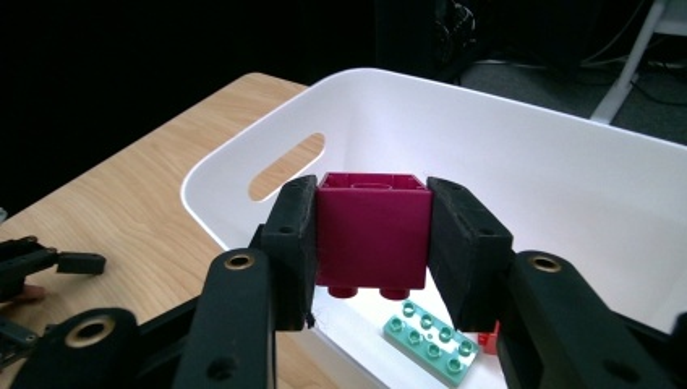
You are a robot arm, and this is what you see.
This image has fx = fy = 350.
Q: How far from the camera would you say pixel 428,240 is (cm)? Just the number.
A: 10.3
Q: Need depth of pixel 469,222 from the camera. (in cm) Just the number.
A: 8.0
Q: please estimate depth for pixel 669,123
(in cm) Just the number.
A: 131.4
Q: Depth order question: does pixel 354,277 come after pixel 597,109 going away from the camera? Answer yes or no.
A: no
